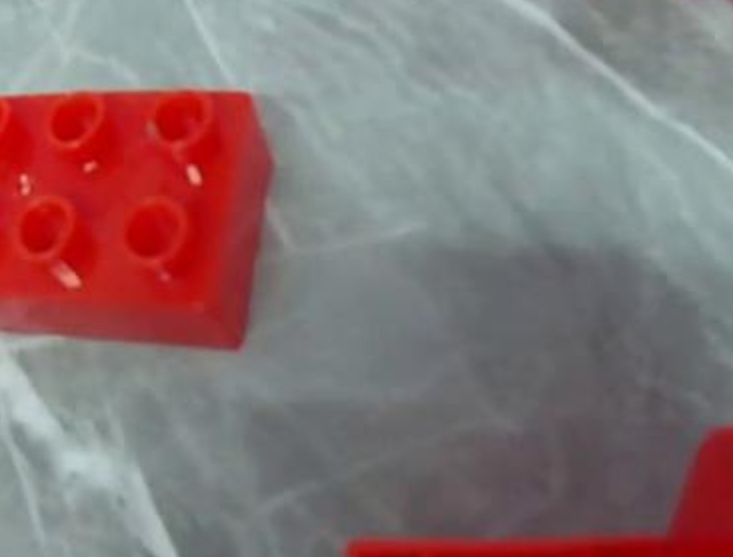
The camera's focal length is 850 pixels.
what depth is the surface at (46, 296) at
I need it in cm. Tell me briefly.
Somewhere near 10.6 centimetres.

Depth to the loose red brick at pixel (60, 210), please. I need it in cm. Tell me briefly.
Maybe 10.4 centimetres.

Need depth of the surface at (286, 12) from the camera. I need it in cm. Tell me briefly.
14.1 centimetres or so.

How far from the camera would you say the surface at (2, 48) is (cm)? Tell me briefly.
I'd say 14.5 centimetres.

How far into the scene is the surface at (620, 14), counting from the camera (cm)? Tell me briefly.
I'd estimate 13.7 centimetres.

